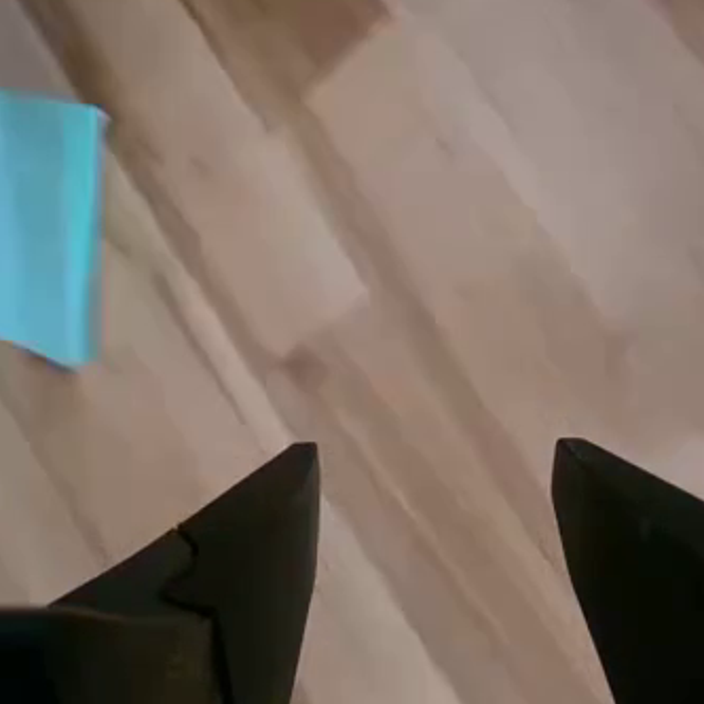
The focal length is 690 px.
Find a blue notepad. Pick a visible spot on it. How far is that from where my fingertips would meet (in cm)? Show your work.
Where the fingertips would meet: pixel (447, 465), depth ≈ 10.9 cm
Blue notepad: pixel (9, 144), depth ≈ 21.4 cm
Forward = object depth − fingertip depth = 21.4 − 10.9 = 10.5 cm
Right of the fingertips ≈ -12.7 cm
Down from the fingertips ≈ -8.2 cm
Straight-line distance = √(forward² + right² + down²) = √(10.5² + (-12.7)² + (-8.2)²) = 18.4 cm
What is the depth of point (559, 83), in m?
0.147
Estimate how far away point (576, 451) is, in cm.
10.0
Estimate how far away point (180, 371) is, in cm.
20.3
